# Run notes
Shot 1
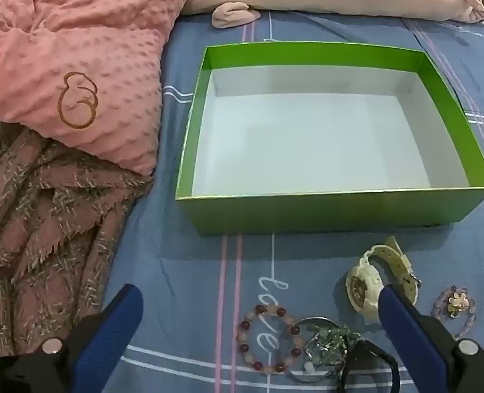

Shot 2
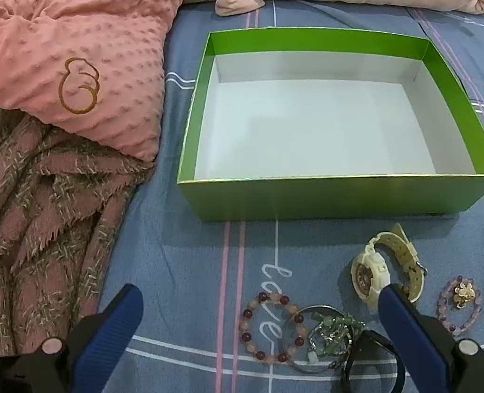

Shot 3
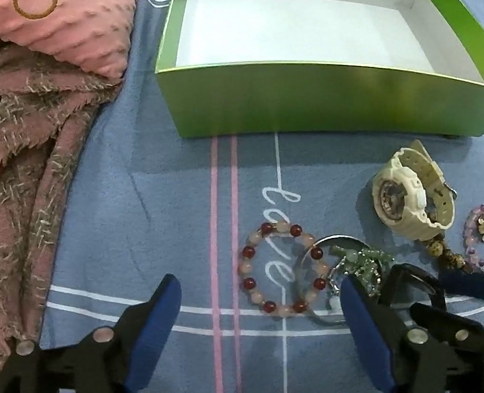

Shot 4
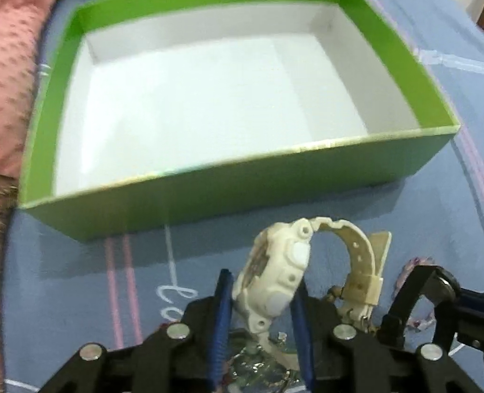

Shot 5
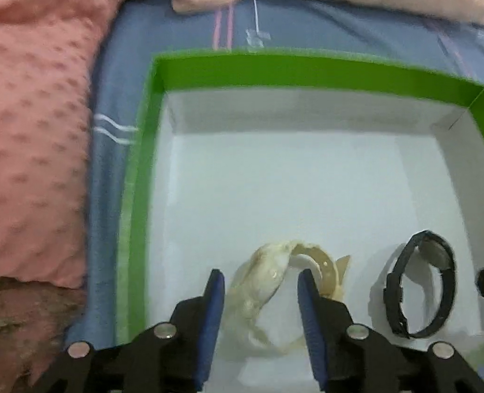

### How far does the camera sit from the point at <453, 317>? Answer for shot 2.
~19.7 centimetres

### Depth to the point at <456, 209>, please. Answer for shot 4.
~21.4 centimetres

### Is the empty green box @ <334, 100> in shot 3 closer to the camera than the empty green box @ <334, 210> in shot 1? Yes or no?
Yes

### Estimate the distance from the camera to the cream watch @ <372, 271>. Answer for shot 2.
~19.3 centimetres

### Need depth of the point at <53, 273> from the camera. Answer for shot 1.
~22.1 centimetres

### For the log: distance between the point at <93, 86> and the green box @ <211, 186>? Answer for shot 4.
~18.7 centimetres

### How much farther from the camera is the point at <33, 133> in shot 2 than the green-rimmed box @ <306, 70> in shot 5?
3.9 centimetres

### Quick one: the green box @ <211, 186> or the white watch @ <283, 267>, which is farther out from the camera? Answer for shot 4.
The green box

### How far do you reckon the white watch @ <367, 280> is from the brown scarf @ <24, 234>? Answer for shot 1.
~29.5 centimetres

